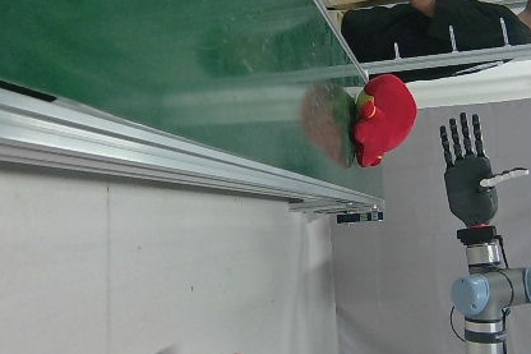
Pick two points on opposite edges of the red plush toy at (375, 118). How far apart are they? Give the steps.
Physical size ≈ 11.5 cm
Opposite edges: (357, 99), (399, 142)
Size in pixels = √((399 − 357)² + (142 − 99)²) = 60 px
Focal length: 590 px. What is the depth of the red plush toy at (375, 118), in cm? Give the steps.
Distance = focal length × physical size / size in pixels = 590 × 11.5 / 60 = 113.1 cm
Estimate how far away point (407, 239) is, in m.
1.71
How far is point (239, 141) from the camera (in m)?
0.47
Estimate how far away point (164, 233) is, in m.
0.75
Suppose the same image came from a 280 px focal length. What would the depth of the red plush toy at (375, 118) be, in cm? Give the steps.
Distance = focal length × physical size / size in pixels = 280 × 11.5 / 60 = 53.7 cm
